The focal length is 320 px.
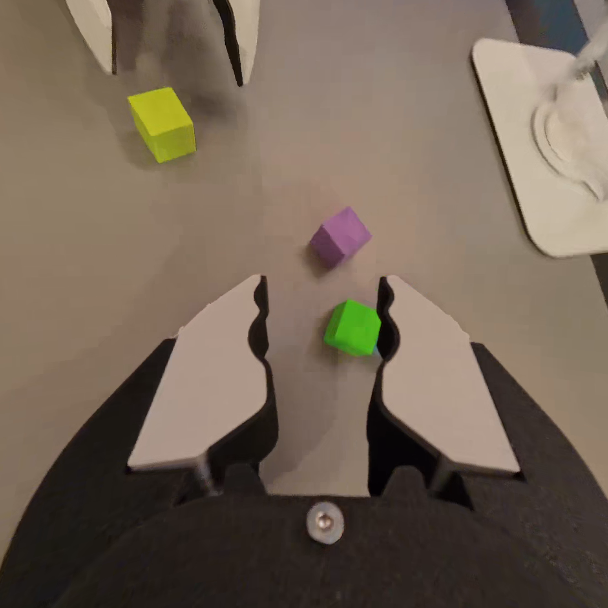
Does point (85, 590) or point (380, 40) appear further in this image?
point (380, 40)

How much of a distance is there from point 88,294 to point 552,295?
1.116 feet

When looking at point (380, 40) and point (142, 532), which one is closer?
point (142, 532)

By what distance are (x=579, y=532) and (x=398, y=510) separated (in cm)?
3.0

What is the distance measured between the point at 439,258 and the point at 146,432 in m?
0.23

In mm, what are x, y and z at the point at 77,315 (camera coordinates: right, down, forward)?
(-119, 7, 176)

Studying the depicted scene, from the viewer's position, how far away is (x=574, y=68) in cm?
29.8

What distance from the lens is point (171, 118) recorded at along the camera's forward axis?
18.6 centimetres

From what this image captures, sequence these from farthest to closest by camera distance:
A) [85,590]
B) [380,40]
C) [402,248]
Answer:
[380,40] → [402,248] → [85,590]

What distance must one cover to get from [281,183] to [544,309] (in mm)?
238

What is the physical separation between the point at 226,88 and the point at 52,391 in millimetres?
217

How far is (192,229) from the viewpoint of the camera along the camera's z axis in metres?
0.20

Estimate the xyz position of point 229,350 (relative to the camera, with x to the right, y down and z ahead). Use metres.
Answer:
(-0.020, 0.013, 0.088)

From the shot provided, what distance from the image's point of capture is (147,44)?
0.22 meters

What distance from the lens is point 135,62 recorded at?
0.21 m

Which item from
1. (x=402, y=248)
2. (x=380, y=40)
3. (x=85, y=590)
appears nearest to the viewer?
(x=85, y=590)

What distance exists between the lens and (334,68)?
0.836ft

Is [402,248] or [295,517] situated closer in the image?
[295,517]

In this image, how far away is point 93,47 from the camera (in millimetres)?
164

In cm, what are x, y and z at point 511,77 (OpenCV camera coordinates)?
(20.7, -22.5, 30.2)

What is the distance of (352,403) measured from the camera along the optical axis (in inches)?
7.89

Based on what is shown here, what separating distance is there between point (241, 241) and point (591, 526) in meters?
0.20

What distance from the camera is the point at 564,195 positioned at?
284mm
